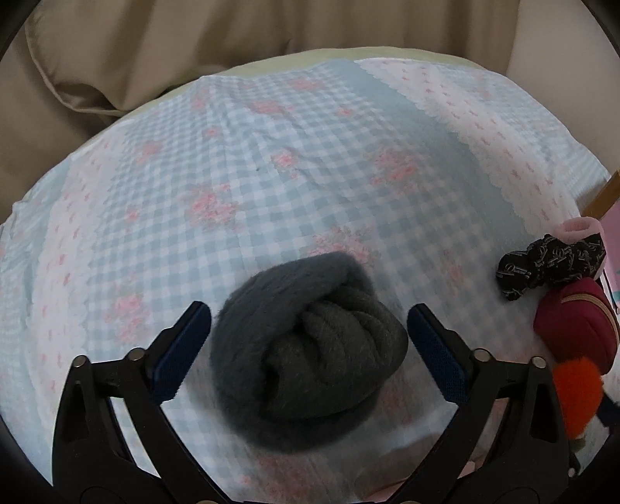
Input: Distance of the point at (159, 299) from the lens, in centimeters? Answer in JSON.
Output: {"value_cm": 13.5}
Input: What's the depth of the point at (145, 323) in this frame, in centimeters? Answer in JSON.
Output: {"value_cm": 12.6}
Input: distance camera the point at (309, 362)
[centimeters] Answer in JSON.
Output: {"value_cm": 8.5}
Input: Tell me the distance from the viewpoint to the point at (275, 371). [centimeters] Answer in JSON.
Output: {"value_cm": 8.4}
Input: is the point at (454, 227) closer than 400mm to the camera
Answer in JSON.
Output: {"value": true}
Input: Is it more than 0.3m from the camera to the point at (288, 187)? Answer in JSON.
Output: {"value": false}
